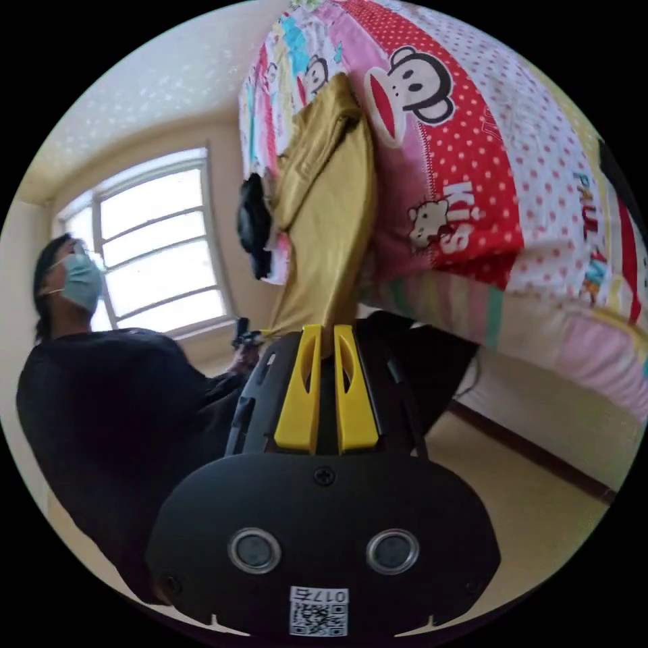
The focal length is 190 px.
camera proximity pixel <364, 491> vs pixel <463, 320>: pixel <364, 491>
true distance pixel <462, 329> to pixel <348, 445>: 0.25 meters
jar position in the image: not in view
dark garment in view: yes
